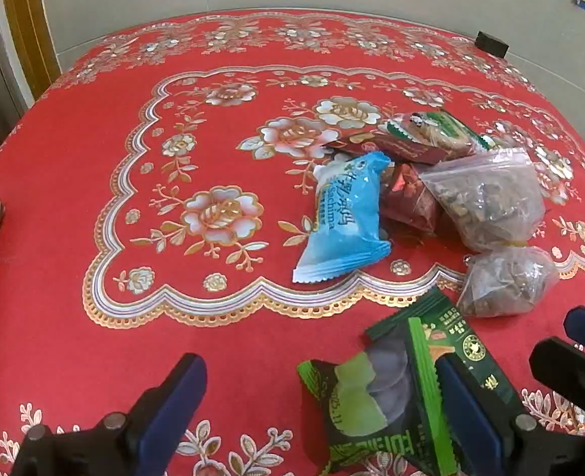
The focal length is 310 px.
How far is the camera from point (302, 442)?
11.3 cm

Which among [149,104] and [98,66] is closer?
[149,104]

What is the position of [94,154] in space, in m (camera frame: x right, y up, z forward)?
(-0.168, 0.074, 0.218)

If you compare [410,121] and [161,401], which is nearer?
[161,401]

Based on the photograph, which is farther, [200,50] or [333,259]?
[200,50]

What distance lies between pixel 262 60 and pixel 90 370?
13.31 inches

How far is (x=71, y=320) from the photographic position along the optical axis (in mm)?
139

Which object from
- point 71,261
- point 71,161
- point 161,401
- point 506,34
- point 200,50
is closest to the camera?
point 161,401

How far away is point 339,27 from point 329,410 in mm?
522

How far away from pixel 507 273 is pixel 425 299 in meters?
0.049

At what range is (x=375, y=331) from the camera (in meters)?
0.140

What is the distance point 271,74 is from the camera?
0.956ft

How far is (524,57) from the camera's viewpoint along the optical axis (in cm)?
54.7

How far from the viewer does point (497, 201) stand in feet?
0.462

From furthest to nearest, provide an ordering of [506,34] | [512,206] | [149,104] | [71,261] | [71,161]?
[506,34], [149,104], [71,161], [71,261], [512,206]

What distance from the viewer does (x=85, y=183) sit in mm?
199

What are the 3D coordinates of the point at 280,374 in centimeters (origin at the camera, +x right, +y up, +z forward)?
(-0.6, -6.2, 13.1)

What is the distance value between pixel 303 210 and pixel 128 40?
0.492 metres

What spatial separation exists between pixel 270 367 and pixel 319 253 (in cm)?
5.9

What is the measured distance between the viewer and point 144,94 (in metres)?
0.272

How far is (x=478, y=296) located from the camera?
14.1cm

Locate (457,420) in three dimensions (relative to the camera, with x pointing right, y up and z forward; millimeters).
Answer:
(51, -56, 74)

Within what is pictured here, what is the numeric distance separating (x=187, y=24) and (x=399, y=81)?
381mm
